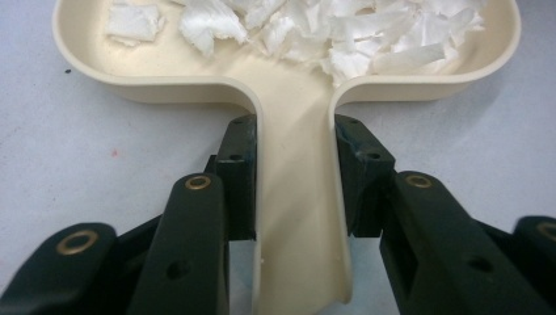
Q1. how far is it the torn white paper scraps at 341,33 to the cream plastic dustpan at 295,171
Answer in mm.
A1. 54

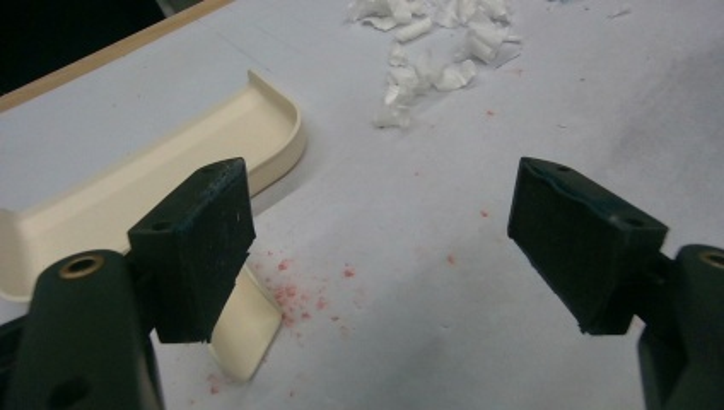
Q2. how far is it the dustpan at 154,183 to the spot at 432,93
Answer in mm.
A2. 184

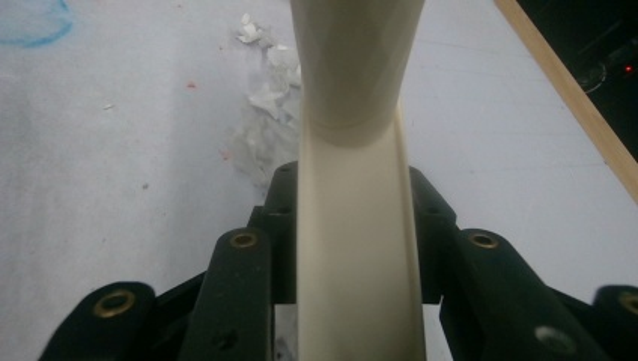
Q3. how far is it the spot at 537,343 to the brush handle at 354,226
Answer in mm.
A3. 41

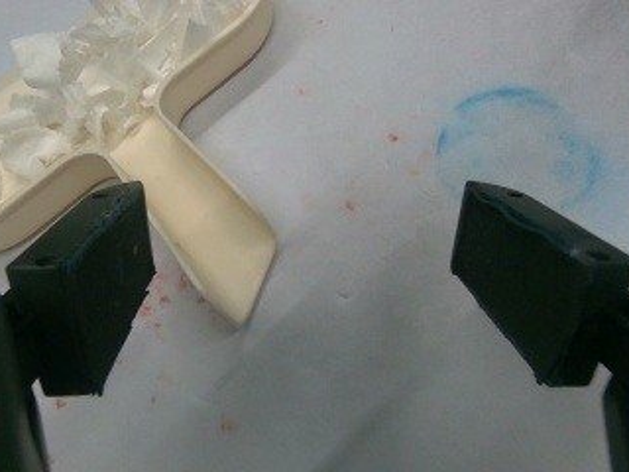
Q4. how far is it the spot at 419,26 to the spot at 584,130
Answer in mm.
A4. 71

